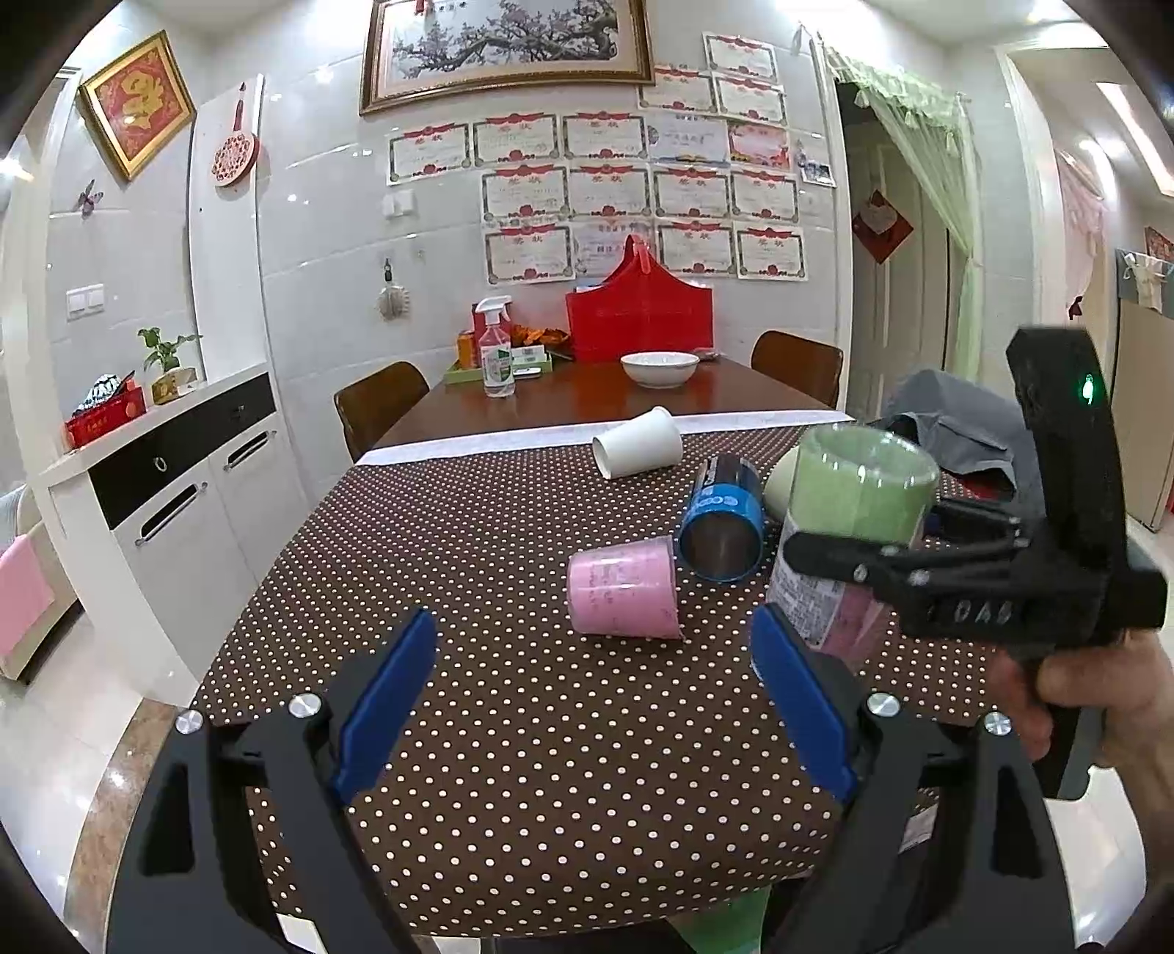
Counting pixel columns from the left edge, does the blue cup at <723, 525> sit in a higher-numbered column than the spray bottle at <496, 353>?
yes
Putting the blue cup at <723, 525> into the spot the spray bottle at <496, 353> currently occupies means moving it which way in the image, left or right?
left
